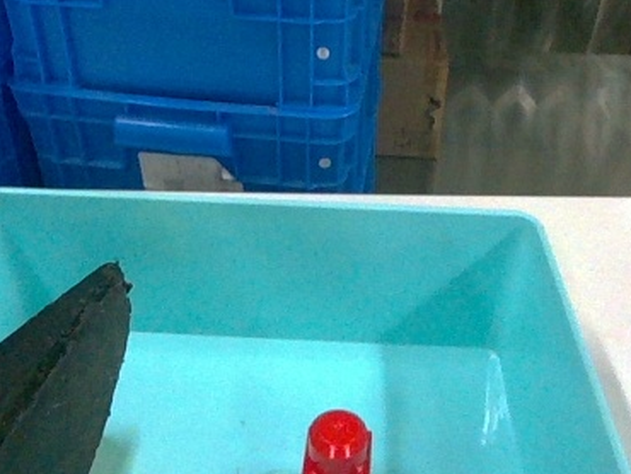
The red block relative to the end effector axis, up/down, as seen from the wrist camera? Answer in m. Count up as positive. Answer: -0.198
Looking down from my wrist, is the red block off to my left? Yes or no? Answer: yes
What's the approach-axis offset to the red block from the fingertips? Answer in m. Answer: 0.103
